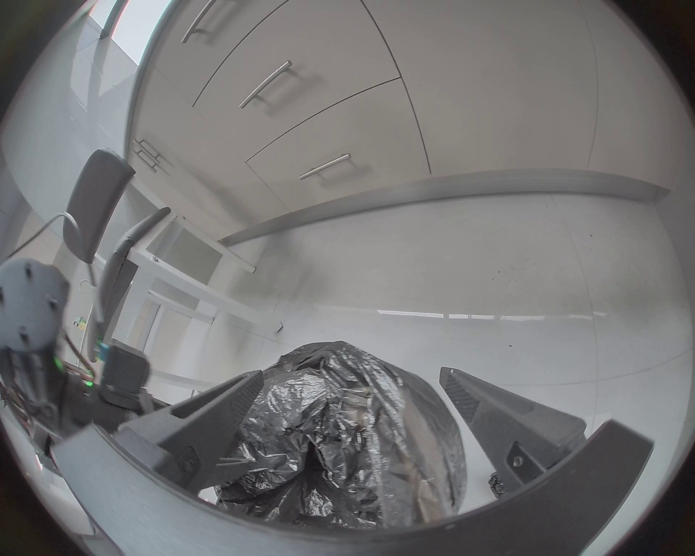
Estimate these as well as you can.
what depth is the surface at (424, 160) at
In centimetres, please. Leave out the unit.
34.8
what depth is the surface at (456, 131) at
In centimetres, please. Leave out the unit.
26.7
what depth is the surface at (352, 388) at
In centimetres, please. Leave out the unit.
10.9
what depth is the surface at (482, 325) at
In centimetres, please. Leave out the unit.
29.5
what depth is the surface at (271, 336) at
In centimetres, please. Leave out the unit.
52.8
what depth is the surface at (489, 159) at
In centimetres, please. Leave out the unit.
28.9
